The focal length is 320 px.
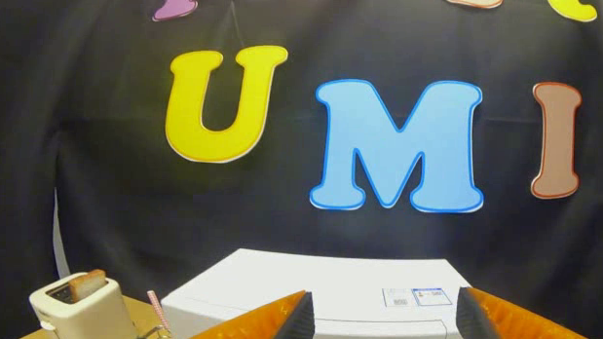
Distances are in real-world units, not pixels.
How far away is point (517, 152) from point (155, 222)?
0.85 metres

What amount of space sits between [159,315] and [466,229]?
0.63 metres

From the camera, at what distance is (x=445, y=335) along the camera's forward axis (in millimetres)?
266

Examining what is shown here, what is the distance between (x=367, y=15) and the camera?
65.8 cm

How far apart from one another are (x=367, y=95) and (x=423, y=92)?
11.5 cm

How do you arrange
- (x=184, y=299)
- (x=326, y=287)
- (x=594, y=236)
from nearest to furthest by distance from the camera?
(x=184, y=299), (x=326, y=287), (x=594, y=236)

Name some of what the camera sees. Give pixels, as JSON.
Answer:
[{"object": "thin striped stick", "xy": [157, 307]}, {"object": "small white toaster", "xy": [78, 317]}]

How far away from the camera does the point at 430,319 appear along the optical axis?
304 millimetres

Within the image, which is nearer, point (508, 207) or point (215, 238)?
point (508, 207)

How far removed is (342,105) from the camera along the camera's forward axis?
63.6cm

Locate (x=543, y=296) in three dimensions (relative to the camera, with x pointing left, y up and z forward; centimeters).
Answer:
(-52.8, -34.9, 52.1)

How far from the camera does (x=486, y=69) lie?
1.875ft

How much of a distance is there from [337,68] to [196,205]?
46.6cm

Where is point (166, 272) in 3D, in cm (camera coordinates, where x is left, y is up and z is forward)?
(36.7, -29.3, 73.9)

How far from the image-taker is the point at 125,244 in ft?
2.50

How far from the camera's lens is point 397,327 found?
0.969 feet

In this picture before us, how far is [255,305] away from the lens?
35.9 cm
